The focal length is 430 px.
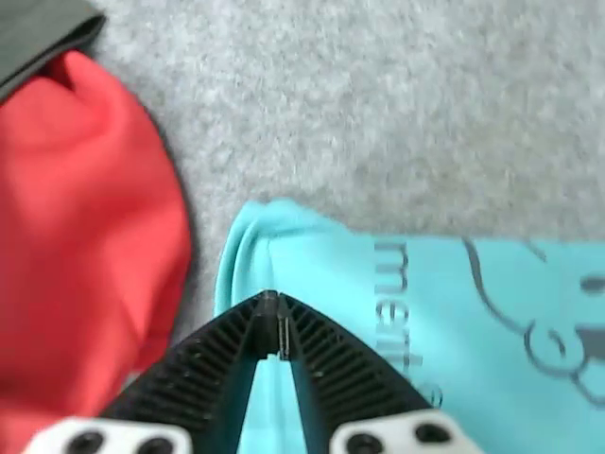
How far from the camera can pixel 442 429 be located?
0.246 ft

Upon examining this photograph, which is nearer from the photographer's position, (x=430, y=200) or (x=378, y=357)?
(x=378, y=357)

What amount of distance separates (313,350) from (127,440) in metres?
0.046

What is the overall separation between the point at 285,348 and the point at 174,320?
7.6 centimetres

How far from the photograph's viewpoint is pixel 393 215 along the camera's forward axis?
0.560ft

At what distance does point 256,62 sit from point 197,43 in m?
0.023

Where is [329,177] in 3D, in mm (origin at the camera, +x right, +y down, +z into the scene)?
(15, -18, 168)

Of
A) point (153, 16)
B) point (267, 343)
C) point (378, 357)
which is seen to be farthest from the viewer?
point (153, 16)

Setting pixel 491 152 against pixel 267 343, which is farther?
pixel 491 152

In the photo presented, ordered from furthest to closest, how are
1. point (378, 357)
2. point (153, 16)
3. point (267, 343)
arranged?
point (153, 16), point (267, 343), point (378, 357)

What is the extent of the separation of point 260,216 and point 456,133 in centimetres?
8.2

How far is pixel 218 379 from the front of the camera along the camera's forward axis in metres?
0.091

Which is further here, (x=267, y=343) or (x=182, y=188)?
(x=182, y=188)

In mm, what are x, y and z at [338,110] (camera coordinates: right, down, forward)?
(18, -43, 164)

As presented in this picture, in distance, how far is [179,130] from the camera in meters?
0.165

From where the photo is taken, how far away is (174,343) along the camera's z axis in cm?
17.8

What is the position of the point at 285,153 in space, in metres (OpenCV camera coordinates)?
(-0.003, -0.027, 0.167)

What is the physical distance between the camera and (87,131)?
154 mm

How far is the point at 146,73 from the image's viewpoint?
162mm

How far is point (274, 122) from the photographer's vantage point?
0.165 meters

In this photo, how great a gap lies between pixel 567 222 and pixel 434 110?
0.232 feet

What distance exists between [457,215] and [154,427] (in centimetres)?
13.7

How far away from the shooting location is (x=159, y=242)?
0.517 feet
